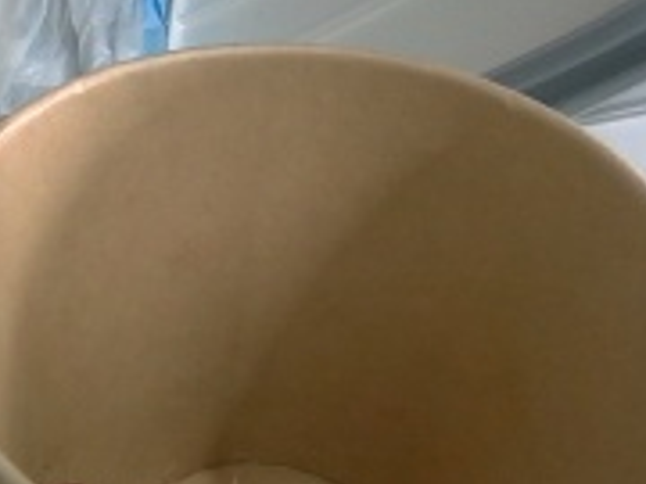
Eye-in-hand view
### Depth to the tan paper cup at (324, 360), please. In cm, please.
14.1 cm

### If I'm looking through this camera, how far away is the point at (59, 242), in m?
0.091 m

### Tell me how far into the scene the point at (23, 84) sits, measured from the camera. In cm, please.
19.9 cm

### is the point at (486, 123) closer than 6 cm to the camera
no

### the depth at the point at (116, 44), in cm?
20.0 cm

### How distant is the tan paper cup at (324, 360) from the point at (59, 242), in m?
0.063 m

